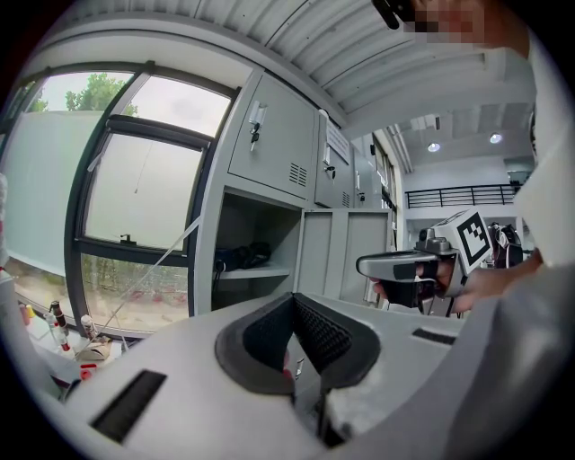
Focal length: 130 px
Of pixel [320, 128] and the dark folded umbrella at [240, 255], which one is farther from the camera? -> pixel [320, 128]
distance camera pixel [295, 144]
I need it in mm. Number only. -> 405
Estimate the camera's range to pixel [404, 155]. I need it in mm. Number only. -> 4131
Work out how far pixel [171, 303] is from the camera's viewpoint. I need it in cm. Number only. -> 79.4
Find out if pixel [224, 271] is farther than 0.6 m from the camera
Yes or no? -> No
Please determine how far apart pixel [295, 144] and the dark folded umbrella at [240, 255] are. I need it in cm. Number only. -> 39.3
